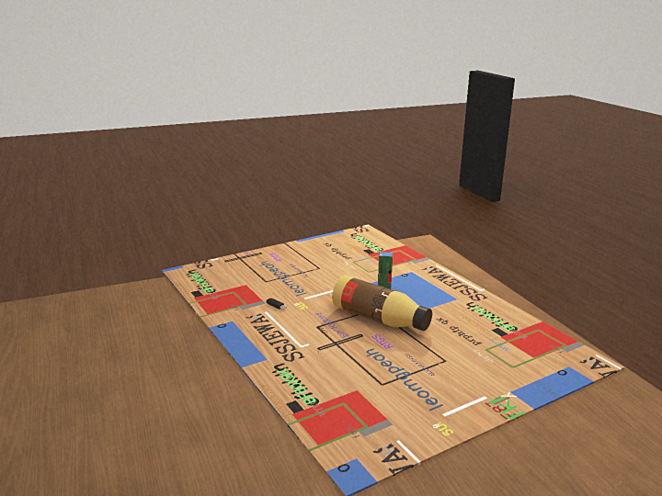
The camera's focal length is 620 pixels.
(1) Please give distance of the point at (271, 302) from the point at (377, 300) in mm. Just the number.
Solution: 156
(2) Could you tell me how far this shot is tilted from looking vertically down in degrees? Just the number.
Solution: 67
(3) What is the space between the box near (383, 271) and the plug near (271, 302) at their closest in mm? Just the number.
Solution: 139
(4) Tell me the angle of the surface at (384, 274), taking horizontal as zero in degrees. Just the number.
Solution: 90
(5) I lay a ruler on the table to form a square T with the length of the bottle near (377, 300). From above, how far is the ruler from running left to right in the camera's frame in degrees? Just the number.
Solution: 54
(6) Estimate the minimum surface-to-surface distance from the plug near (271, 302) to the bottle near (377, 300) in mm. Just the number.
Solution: 65
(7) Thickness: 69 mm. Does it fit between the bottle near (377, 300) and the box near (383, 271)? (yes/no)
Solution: No
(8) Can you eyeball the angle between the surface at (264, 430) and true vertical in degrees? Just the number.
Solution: 90
